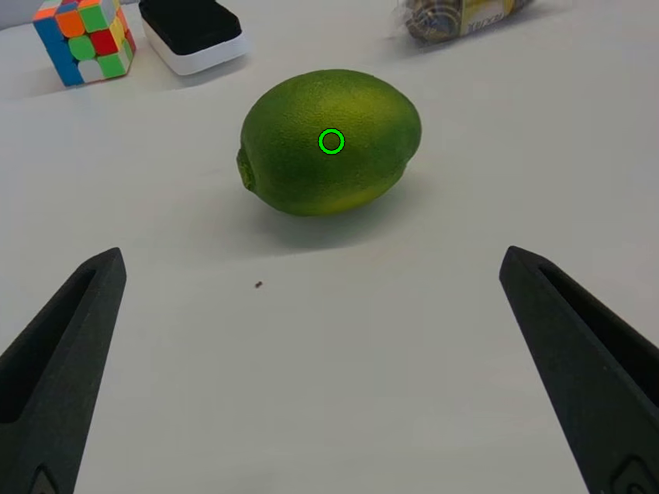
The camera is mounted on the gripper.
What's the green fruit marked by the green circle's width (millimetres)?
84

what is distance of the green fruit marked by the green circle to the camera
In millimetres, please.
215

